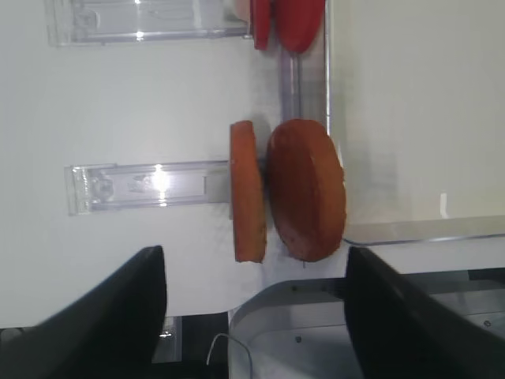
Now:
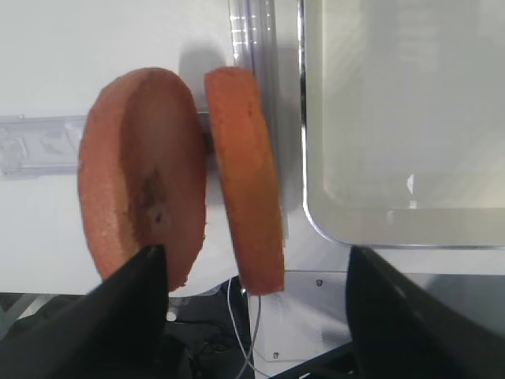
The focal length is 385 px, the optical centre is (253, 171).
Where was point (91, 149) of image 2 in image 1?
[239, 155]
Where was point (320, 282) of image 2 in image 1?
[299, 339]
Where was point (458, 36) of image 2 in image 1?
[407, 114]
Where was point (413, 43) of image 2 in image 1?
[383, 117]
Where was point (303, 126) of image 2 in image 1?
hidden
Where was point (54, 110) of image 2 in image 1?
[143, 159]
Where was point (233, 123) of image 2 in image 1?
[315, 142]
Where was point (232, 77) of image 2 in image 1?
[305, 123]
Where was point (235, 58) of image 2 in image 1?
[276, 124]
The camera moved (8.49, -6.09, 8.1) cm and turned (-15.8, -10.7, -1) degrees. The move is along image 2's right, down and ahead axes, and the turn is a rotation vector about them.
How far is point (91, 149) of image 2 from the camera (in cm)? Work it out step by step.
Match in image 1: (239, 155)
Lens distortion: small
Without the rotation = (239, 155) rotated by (15.8, 10.7, 1) degrees = (314, 44)
Disparity in x = 314 - 91 = 223 px
Pixels from centre = 314 - 253 = 61 px
Depth = (focal length * move right - pixels from centre * move ahead) / disparity = (385 * 8.49 - 61 * 8.1) / 223 = (3268.65 - 494.1) / 223 = 2774.55 / 223 = 12.4 cm
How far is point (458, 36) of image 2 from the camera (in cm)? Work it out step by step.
Match in image 1: (407, 114)
Lens distortion: small
Without the rotation = (407, 114) rotated by (15.8, 10.7, 1) degrees = (520, -11)
Disparity in x = 520 - 458 = 62 px
Pixels from centre = 520 - 253 = 267 px
Depth = (focal length * move right - pixels from centre * move ahead) / disparity = (385 * 8.49 - 267 * 8.1) / 62 = (3268.65 - 2162.7) / 62 = 1105.95 / 62 = 17.8 cm
